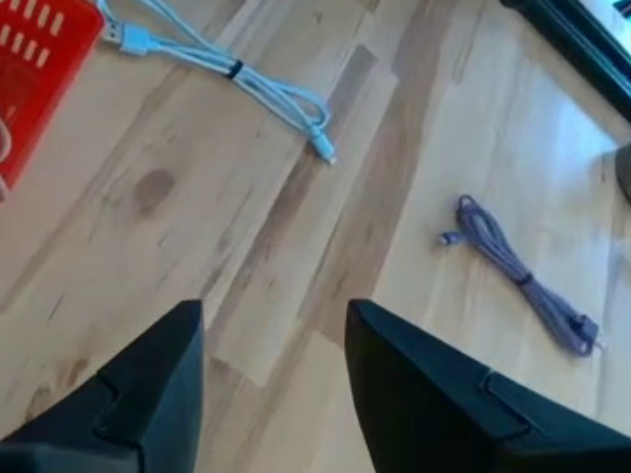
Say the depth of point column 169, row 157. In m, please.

0.318 m

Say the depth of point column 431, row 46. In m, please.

0.510 m

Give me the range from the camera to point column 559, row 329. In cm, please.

47.5 cm

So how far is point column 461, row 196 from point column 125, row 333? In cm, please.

29.5 cm

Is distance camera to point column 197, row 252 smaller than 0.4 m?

Yep

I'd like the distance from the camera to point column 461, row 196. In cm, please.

46.8 cm

